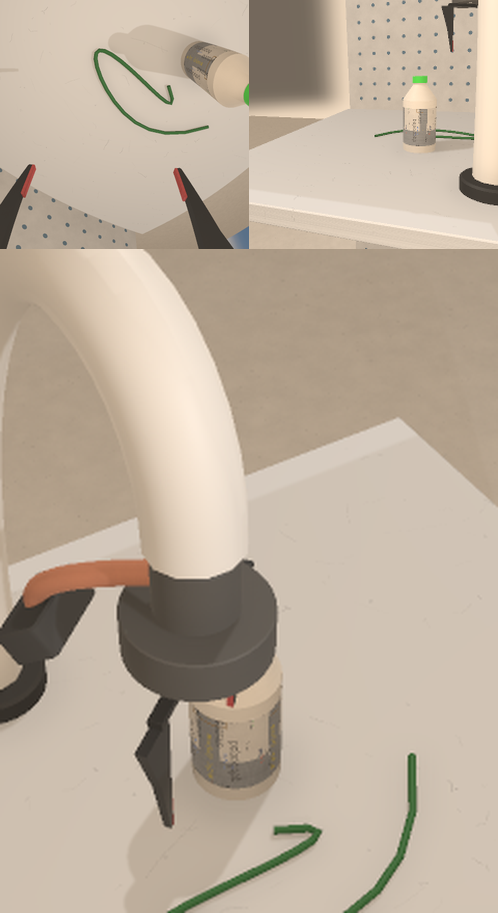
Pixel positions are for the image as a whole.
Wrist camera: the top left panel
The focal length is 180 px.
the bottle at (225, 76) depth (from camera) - 173 mm
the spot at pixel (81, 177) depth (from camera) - 398 mm
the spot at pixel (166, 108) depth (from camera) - 321 mm
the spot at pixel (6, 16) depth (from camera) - 211 mm
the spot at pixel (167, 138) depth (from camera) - 356 mm
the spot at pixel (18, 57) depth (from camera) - 249 mm
